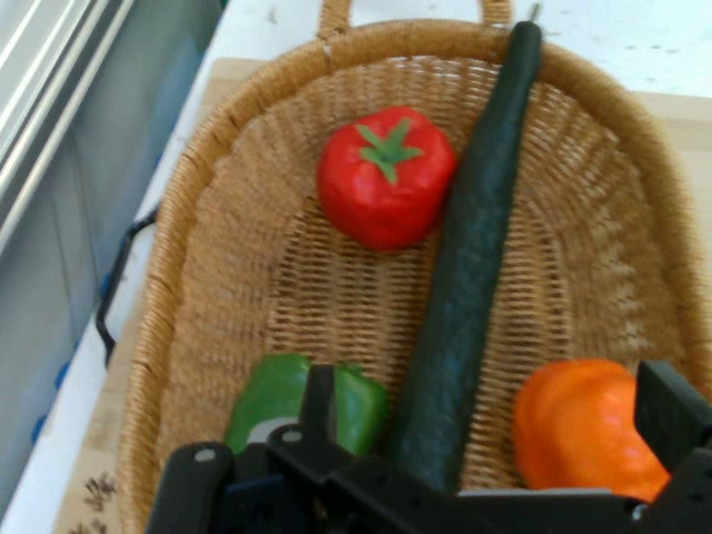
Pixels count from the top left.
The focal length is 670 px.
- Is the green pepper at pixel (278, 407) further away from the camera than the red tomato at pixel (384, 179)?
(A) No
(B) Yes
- A
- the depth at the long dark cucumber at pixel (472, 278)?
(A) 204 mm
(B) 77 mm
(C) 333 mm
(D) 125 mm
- C
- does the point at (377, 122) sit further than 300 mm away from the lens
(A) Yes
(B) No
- A
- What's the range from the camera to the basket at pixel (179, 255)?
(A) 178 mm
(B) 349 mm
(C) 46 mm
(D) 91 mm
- B
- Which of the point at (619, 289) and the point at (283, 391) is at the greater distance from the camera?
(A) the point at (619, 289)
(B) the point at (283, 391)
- A
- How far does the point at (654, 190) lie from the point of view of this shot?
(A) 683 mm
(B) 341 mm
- B
